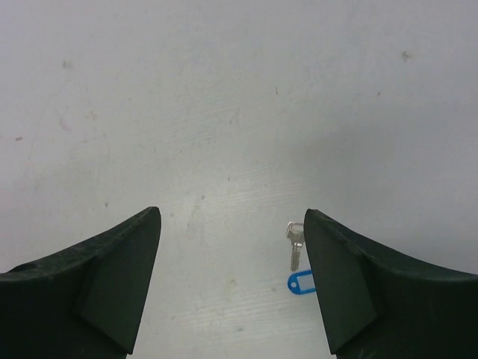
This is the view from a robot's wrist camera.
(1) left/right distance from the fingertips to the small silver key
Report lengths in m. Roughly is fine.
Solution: 0.06 to the right
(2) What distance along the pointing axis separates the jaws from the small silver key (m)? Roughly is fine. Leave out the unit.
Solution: 0.08
